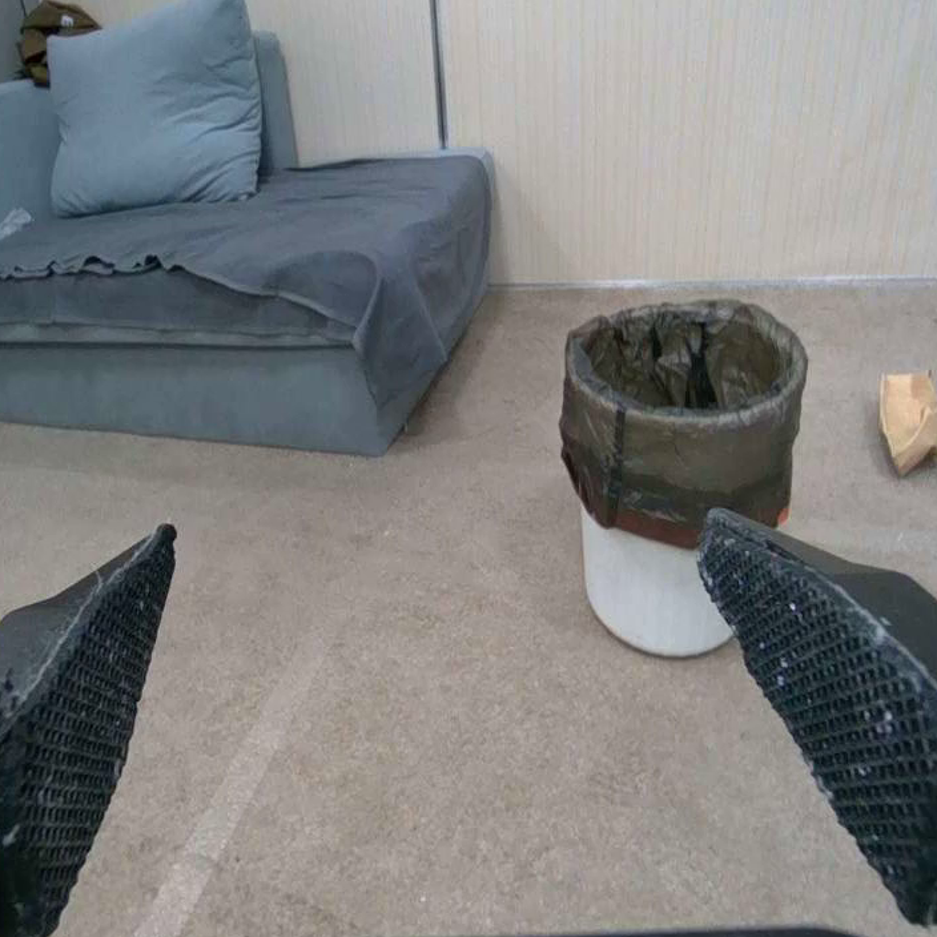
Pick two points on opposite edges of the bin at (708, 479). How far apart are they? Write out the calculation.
Physical span ≈ 23.5 cm
Edges: (566, 469), (792, 485)
Apparent span = sqrt((792 - 566)^2 + (485 - 469)^2) = 227 px
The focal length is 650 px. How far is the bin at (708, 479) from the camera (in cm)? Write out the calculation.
Depth = focal length * physical span / apparent span = 650 * 23.5 / 227 = 67.3 cm
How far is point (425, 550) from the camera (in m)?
1.000
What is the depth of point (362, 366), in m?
1.089
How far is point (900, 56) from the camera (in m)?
1.293
